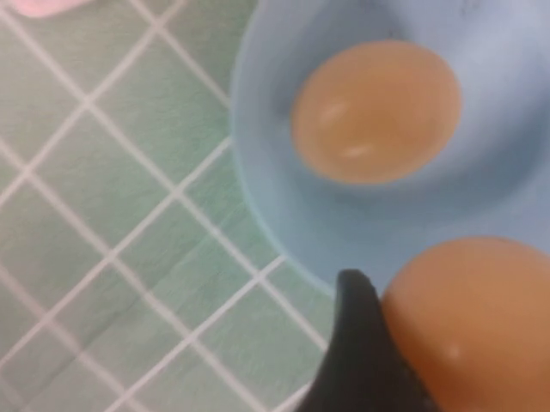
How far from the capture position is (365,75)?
0.159 metres

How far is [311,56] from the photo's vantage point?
0.185 meters

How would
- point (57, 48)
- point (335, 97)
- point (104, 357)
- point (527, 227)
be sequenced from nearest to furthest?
point (335, 97), point (527, 227), point (57, 48), point (104, 357)

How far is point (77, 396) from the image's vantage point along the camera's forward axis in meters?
0.239

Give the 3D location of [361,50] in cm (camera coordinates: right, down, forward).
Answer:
(2.9, -5.1, 16.5)

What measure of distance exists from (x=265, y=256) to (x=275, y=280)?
0.011 metres

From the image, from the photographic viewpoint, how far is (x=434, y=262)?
0.363 feet

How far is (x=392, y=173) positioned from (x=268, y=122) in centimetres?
4.6

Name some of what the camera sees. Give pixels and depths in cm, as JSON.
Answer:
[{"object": "smooth tan-orange egg", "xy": [477, 322], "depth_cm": 9.6}]

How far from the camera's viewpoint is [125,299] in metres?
0.226

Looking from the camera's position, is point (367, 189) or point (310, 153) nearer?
point (310, 153)

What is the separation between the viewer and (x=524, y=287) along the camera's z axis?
0.099 metres

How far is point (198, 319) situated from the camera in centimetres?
22.3

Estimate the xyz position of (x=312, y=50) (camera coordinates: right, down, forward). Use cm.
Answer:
(1.6, -5.7, 18.4)

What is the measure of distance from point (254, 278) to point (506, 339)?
0.132 m

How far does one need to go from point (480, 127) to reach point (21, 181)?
0.182 m

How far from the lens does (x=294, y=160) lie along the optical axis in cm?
18.8

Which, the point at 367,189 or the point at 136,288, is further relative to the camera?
the point at 136,288
